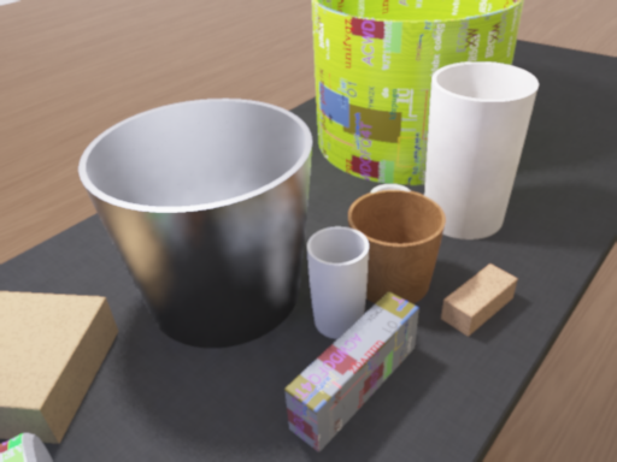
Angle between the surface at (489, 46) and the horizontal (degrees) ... 90
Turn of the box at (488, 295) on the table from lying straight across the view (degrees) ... 41
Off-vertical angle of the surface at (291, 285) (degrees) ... 8
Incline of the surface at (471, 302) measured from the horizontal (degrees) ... 0
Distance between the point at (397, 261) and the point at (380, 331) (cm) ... 7.4
